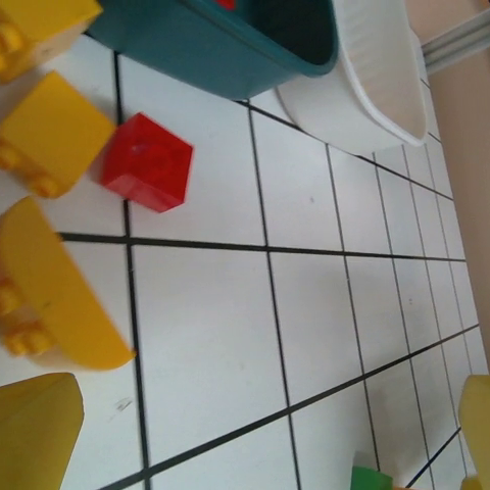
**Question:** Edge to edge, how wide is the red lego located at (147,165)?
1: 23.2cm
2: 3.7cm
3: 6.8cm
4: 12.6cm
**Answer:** 2

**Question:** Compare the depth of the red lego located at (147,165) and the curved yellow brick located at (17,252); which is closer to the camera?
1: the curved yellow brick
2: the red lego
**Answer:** 1

